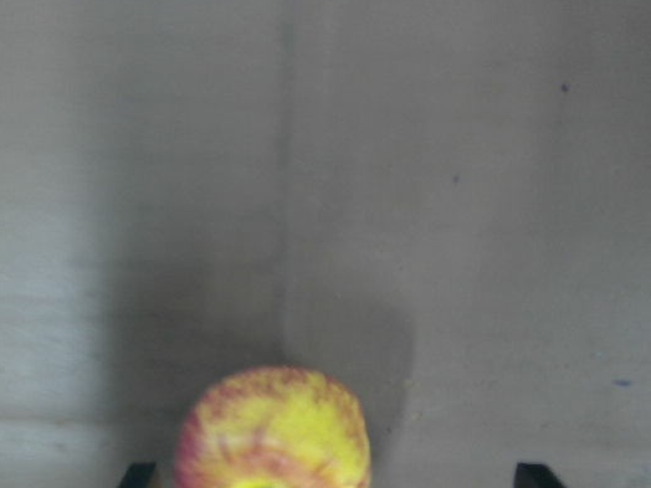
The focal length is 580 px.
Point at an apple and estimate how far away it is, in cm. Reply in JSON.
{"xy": [271, 474], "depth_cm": 14.2}
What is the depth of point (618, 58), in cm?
17.5
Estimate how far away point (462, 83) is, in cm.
17.8
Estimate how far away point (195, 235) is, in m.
0.191
